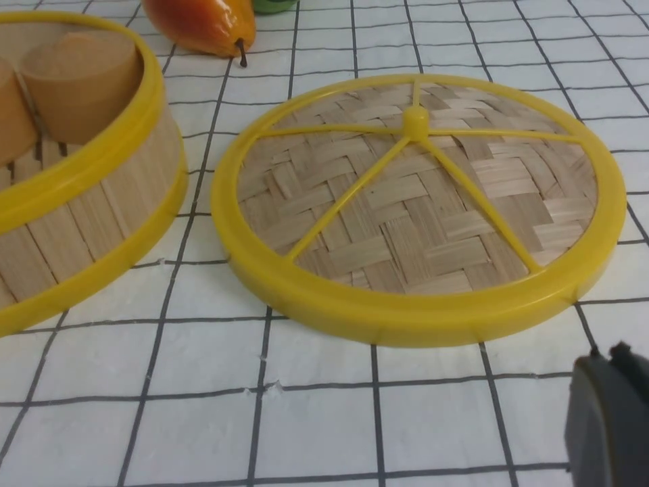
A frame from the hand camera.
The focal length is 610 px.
The lid seen at <417, 203> appears at a camera distance of 29.1 centimetres.
The estimated distance from the point at <38, 36> to the lid seen at <417, 203> is 27.9 centimetres.
The segment joining the point at <291, 153> and the point at <362, 207> has a length of 6.7 centimetres.
The depth of the point at <291, 153> is 34.0 centimetres.
The camera is separated from the point at <362, 207> by 29.4 centimetres.
